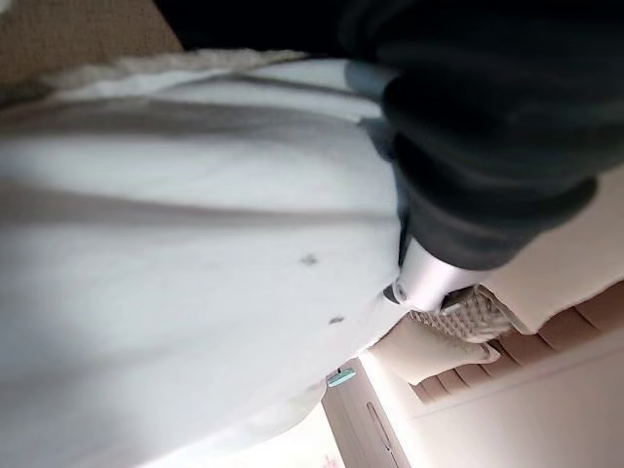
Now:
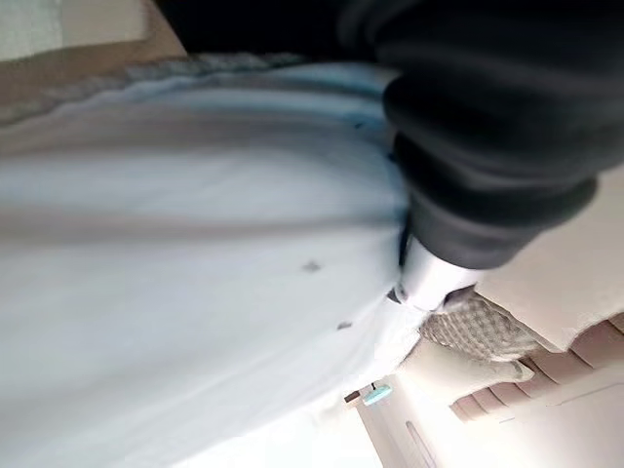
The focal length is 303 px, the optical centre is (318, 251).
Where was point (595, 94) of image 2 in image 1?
on the gripper
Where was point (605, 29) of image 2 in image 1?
on the gripper
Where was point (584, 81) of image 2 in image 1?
on the gripper
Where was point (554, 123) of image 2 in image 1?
on the gripper
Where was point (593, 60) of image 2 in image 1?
on the gripper
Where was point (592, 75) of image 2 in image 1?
on the gripper
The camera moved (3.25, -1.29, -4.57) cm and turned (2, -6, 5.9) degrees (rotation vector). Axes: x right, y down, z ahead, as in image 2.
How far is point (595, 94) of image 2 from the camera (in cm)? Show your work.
Match in image 1: it moves with the camera, so can't triangulate
Depth by eye ≈ 10.0 cm
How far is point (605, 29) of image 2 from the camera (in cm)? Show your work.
Match in image 1: it moves with the camera, so can't triangulate
Depth by eye ≈ 8.7 cm
